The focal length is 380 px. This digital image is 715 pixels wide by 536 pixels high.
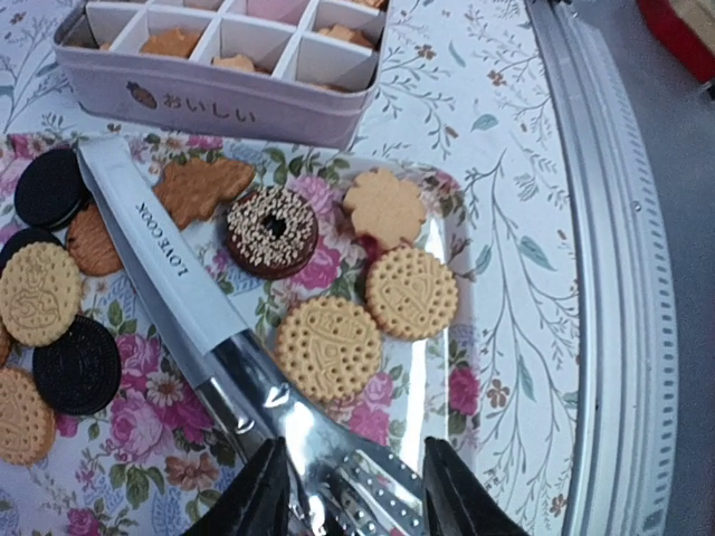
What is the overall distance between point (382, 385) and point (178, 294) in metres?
0.105

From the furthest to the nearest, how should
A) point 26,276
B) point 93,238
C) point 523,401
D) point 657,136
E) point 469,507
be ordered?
point 657,136
point 523,401
point 93,238
point 26,276
point 469,507

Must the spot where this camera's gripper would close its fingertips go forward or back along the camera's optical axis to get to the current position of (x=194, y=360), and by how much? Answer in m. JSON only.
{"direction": "forward", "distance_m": 0.029}

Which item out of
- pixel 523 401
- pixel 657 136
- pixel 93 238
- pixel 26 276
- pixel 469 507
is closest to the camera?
pixel 469 507

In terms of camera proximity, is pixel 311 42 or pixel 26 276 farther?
pixel 311 42

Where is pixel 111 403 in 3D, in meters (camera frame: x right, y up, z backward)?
(-0.113, -0.065, -0.143)

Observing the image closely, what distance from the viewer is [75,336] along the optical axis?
0.136m

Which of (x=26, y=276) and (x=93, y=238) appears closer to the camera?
(x=26, y=276)

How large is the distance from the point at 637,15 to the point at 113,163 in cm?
80.9

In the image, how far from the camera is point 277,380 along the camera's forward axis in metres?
0.125

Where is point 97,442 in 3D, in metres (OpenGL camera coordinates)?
(-0.120, -0.084, -0.136)

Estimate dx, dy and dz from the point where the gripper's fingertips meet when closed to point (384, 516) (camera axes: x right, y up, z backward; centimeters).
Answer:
(1.0, -3.3, -1.4)

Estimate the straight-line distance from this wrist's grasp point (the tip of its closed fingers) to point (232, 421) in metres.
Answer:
0.051

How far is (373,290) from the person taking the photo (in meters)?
0.179

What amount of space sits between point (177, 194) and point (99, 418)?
0.114 metres

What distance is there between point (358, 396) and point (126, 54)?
197mm

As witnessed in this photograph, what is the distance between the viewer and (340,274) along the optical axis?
0.190 meters

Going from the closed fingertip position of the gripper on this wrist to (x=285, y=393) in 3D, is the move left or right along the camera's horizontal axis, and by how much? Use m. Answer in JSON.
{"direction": "left", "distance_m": 0.024}

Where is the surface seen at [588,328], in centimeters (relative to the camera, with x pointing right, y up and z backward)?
(15.8, -4.4, -22.2)

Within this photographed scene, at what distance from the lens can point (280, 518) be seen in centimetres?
8.0

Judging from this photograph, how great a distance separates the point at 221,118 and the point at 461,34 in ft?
0.734

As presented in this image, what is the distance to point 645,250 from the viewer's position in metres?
0.259

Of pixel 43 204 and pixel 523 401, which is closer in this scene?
pixel 43 204

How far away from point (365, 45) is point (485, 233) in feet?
0.438

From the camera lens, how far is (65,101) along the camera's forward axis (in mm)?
180

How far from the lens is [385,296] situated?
0.180 meters

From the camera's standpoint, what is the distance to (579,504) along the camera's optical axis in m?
0.186
